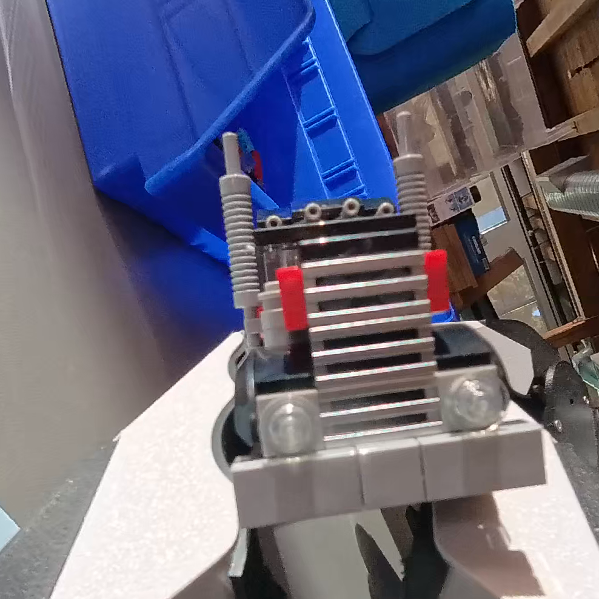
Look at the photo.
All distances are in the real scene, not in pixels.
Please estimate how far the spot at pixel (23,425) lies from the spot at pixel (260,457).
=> roughly 0.087 m
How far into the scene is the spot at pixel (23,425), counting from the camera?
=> roughly 0.124 m
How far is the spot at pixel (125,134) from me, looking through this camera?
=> roughly 0.200 m
